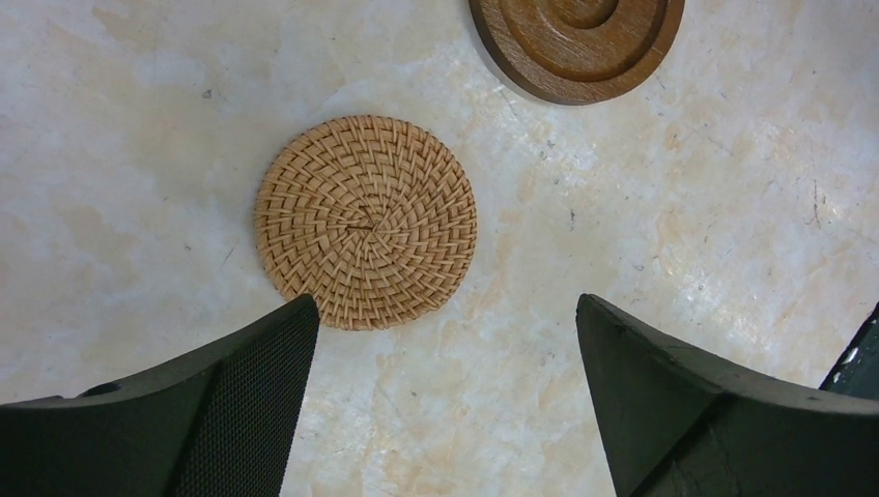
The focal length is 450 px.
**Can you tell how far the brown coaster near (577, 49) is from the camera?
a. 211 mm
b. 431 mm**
a

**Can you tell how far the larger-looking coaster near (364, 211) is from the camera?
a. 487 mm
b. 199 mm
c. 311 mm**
b

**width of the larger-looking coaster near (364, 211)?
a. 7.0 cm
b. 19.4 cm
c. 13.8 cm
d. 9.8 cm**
d

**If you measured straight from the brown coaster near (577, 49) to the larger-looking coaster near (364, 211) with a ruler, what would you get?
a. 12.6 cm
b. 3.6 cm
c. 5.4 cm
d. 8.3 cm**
a

